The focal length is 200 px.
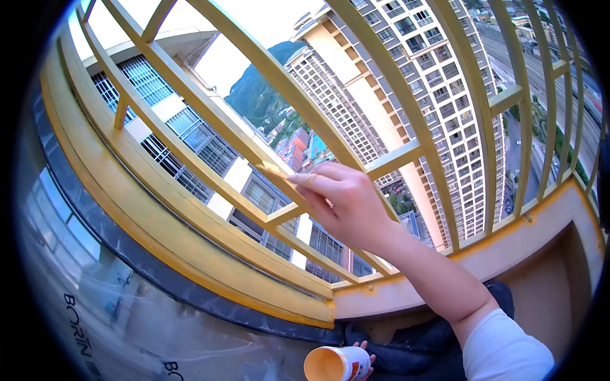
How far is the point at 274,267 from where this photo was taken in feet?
1.715

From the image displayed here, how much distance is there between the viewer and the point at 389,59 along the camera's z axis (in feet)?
0.613

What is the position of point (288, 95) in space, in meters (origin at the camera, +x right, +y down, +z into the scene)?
(-0.035, -0.115, 0.233)

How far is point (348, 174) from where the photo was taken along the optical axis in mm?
220

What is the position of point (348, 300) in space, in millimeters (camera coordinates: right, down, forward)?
(114, 406, 589)

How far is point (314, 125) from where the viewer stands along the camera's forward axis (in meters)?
0.259

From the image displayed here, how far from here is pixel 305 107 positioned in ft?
0.802

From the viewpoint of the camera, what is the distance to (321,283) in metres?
0.653

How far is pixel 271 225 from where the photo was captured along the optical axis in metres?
0.424

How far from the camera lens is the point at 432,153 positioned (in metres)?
0.263

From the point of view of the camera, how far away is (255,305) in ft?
1.322
